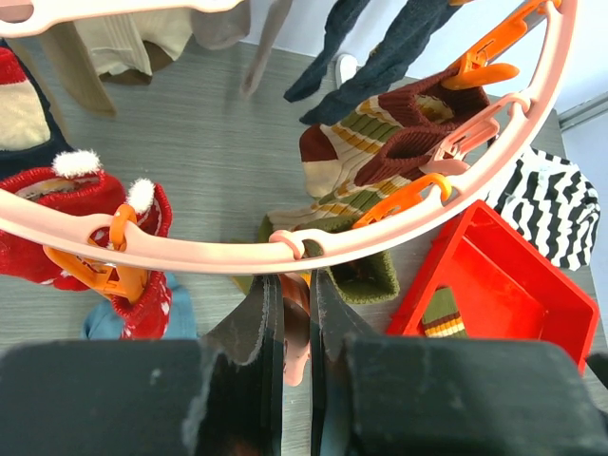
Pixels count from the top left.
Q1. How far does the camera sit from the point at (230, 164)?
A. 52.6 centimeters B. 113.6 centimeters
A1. A. 52.6 centimeters

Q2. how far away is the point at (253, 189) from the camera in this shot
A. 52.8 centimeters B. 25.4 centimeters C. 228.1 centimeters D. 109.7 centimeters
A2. A. 52.8 centimeters

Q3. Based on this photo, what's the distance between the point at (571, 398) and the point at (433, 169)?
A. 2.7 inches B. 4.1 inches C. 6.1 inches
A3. C. 6.1 inches

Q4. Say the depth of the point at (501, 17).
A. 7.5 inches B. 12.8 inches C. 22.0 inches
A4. C. 22.0 inches

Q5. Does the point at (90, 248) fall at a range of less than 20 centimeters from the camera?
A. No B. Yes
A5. B. Yes

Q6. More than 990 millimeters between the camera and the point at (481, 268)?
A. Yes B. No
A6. B. No

